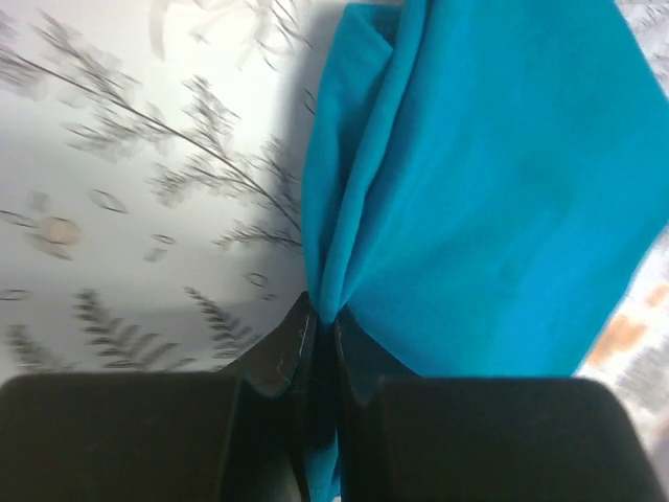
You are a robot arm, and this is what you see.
Input: depth from camera for the teal cloth @ (460, 188)
a: 4.0 inches b: 6.0 inches
Output: b
Input: Depth estimate for the spot at pixel (651, 69), please.
a: 7.0 inches b: 4.0 inches
Output: a
Input: Can you tell if the spot at pixel (665, 344) is closer to the camera than the spot at pixel (218, 121)?
a: Yes b: No
Output: b
Input: What's the range from the camera to the spot at pixel (257, 434)?
a: 0.3 inches b: 1.9 inches c: 0.5 inches d: 1.0 inches
Output: b
Input: What is the distance between the spot at pixel (665, 344) and the spot at pixel (257, 434), measured point to point?
a: 19.0 inches b: 8.3 inches c: 5.5 inches d: 12.5 inches
Output: a
Input: What is the depth value of the spot at pixel (313, 238)?
a: 5.1 inches b: 14.9 inches c: 8.7 inches
Output: a
Input: Compute the depth of the spot at pixel (529, 162) in camera coordinates.
a: 10.7 inches b: 4.1 inches c: 2.5 inches d: 6.6 inches
Output: d
Input: Estimate the camera's range to the spot at pixel (112, 317).
a: 3.2 inches b: 2.2 inches c: 4.8 inches d: 1.5 inches
Output: c
